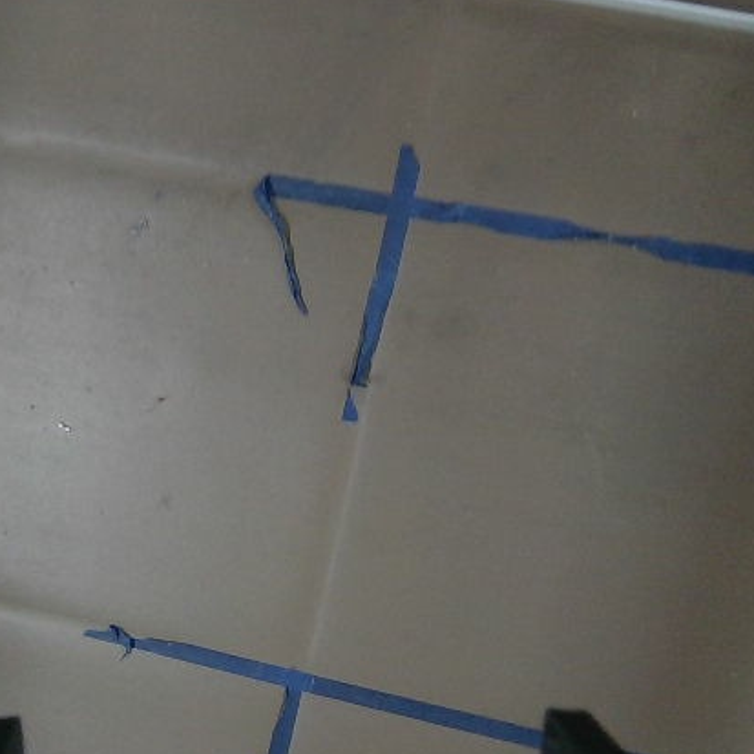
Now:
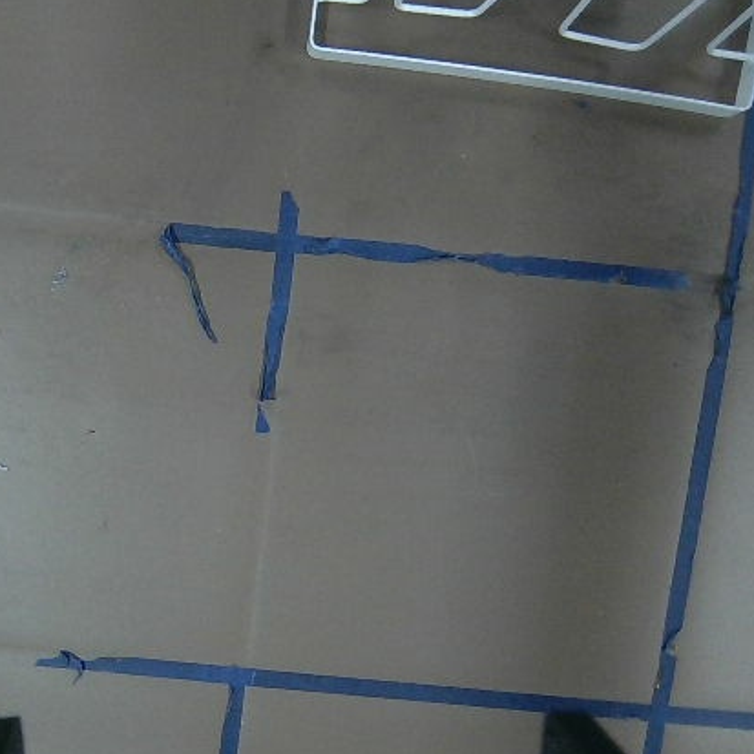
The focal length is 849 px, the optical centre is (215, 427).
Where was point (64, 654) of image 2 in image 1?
[113, 629]
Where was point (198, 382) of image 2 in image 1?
[282, 357]
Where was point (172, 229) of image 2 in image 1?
[268, 181]
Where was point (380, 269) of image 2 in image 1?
[511, 244]
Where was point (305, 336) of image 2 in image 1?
[412, 317]
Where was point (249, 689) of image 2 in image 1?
[305, 695]
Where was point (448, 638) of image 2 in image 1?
[540, 677]
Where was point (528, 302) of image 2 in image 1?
[693, 299]
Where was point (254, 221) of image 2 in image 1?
[366, 178]
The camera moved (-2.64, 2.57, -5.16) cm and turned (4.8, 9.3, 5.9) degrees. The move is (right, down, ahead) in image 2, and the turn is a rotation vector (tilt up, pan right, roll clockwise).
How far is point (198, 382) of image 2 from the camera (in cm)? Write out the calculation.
Match in image 1: (282, 357)
Lens distortion: small
Without the rotation = (282, 357) rotated by (-4.8, -9.3, -5.9) degrees = (140, 429)
Disparity in x = 140 − 198 = -58 px
Pixels from centre = 140 − 215 = -75 px
Depth = (focal length × move right − pixels from centre × move ahead) ÷ disparity = (849 × (-2.64) − (-75) × (-5.16)) ÷ (-58) = (-2241.36 − 387) ÷ (-58) = -2628.36 ÷ (-58) = 45.3 cm
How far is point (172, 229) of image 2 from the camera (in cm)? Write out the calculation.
Match in image 1: (268, 181)
Lens distortion: small
Without the rotation = (268, 181) rotated by (-4.8, -9.3, -5.9) degrees = (109, 258)
Disparity in x = 109 − 172 = -63 px
Pixels from centre = 109 − 215 = -106 px
Depth = (focal length × move right − pixels from centre × move ahead) ÷ disparity = (849 × (-2.64) − (-106) × (-5.16)) ÷ (-63) = (-2241.36 − 546.96) ÷ (-63) = -2788.32 ÷ (-63) = 44.3 cm
